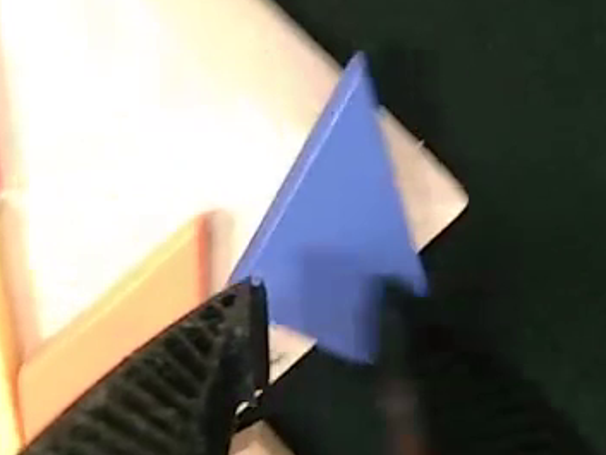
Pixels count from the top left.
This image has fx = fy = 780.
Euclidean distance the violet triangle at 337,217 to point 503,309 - 0.045 meters
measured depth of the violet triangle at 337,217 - 0.134 meters
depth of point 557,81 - 0.139 meters
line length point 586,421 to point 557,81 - 0.075 meters
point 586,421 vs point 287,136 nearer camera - point 287,136
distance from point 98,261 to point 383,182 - 0.058 meters
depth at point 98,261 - 0.150 meters
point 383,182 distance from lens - 0.131 meters
